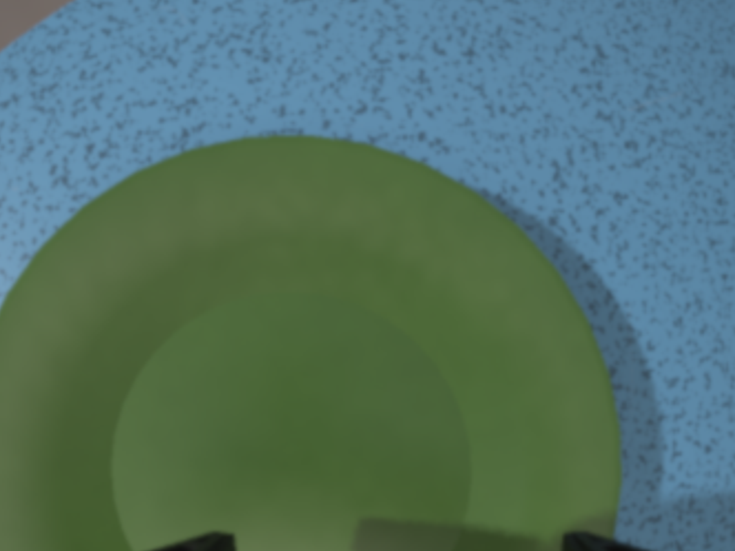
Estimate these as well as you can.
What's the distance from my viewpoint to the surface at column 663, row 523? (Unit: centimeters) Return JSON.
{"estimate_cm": 17.1}

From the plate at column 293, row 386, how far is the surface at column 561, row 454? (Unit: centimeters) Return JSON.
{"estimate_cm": 8.1}

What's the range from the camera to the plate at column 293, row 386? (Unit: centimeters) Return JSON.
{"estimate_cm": 16.2}

